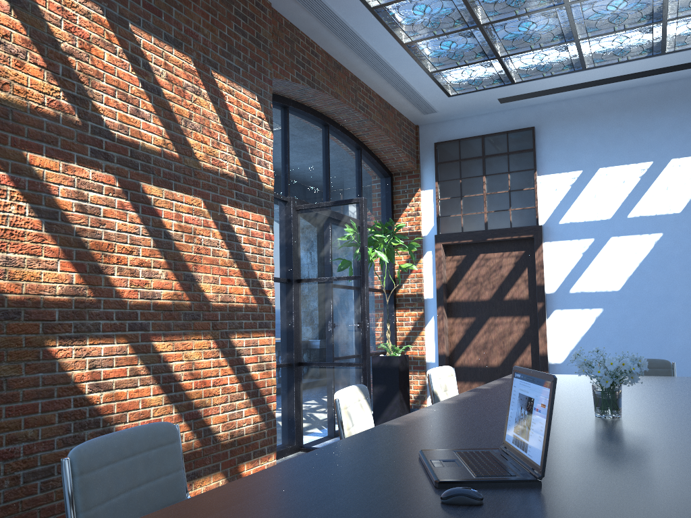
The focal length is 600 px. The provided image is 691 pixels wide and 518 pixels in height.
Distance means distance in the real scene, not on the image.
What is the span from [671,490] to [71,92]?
3311 millimetres

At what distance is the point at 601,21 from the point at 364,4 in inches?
88.7

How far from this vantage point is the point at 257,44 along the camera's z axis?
490 cm

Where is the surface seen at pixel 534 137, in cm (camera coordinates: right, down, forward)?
(239, -184, 756)

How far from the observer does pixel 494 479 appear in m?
1.53

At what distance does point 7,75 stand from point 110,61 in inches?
27.8

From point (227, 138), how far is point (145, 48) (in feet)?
2.91

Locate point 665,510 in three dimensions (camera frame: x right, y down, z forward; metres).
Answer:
(0.70, 0.50, 1.31)

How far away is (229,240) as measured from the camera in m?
4.44

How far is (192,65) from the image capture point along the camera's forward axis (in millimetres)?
4175

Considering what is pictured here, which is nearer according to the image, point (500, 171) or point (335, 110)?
point (335, 110)

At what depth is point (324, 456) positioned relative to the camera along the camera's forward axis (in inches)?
76.1

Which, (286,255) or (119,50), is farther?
(286,255)

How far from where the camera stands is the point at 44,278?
10.1ft

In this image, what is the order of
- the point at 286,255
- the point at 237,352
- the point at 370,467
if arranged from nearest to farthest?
the point at 370,467, the point at 237,352, the point at 286,255

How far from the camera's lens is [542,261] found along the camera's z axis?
742cm

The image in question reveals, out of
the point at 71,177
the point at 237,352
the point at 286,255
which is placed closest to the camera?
the point at 71,177

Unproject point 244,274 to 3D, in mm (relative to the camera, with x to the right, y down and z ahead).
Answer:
(-774, -67, 4587)

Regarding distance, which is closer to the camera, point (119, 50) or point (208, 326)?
point (119, 50)

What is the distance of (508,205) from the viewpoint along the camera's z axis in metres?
7.70

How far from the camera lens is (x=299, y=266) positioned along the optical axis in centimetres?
606

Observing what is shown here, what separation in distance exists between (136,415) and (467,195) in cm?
559

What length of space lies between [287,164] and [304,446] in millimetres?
2837
